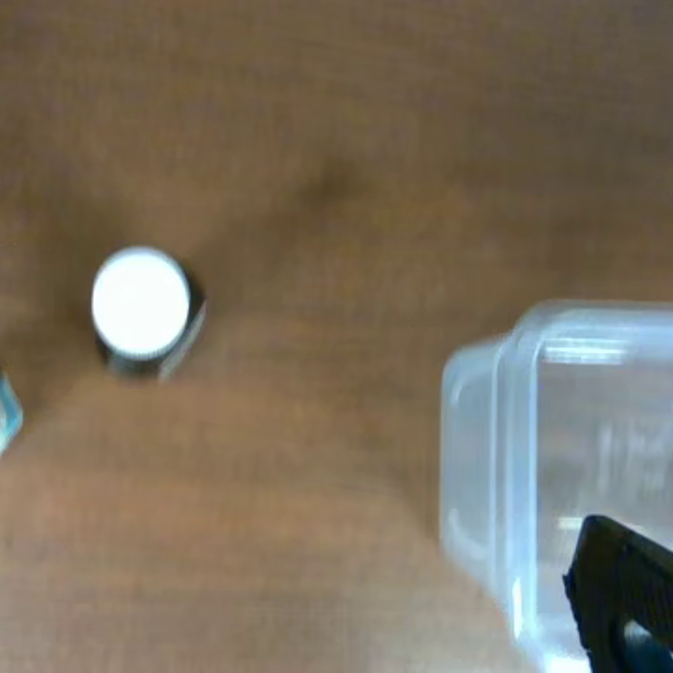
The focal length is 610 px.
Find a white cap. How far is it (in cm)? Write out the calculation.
Location: (139, 290)
Opposite edges: (141, 247), (141, 357)
Apparent span = 357 - 247 = 110 px
True span: about 3.5 cm
Distance = focal length * true span / apparent span = 610 * 3.5 / 110 = 19.4 cm
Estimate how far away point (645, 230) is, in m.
0.343
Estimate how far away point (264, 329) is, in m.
0.308
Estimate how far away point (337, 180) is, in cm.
32.0
